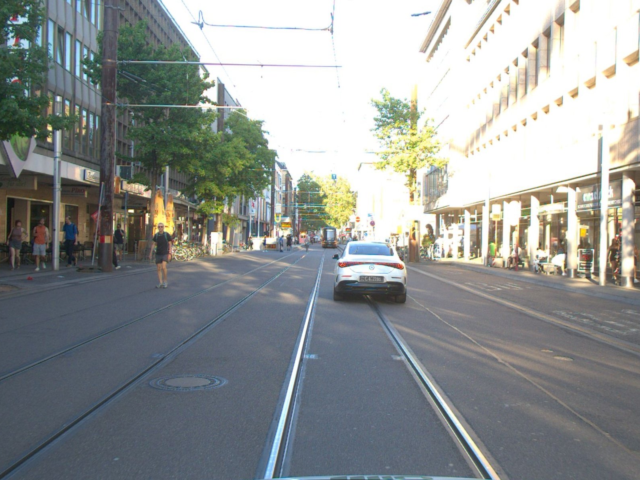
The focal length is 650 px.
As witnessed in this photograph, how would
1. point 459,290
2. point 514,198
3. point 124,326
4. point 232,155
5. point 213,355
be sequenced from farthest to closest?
point 232,155, point 514,198, point 459,290, point 124,326, point 213,355

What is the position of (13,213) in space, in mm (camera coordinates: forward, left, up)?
(28341, 13161, 1103)

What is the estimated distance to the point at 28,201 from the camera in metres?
30.7

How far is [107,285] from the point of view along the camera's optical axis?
1877cm

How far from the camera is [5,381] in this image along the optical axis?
692 cm

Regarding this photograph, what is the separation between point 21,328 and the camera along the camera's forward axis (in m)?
10.6

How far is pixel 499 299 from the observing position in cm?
1823

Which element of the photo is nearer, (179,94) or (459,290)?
(459,290)

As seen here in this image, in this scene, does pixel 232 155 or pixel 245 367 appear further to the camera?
pixel 232 155

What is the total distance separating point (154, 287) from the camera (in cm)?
1882

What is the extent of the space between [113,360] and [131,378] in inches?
46.6

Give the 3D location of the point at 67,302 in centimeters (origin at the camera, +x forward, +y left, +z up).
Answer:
(1429, 549, -129)

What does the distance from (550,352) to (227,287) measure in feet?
40.6

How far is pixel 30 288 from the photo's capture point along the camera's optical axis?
17.1 m

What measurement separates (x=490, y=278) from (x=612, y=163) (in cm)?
710

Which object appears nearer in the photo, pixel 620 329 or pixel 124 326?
pixel 124 326

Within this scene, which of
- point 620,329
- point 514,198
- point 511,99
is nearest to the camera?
point 620,329

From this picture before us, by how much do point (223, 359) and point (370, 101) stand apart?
38.2 m

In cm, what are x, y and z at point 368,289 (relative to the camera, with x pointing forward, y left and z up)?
(1501, -112, -110)

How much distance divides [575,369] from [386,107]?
38719mm

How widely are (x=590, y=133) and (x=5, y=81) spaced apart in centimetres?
2056

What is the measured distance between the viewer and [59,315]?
12.4m

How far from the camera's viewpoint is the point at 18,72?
16442 millimetres
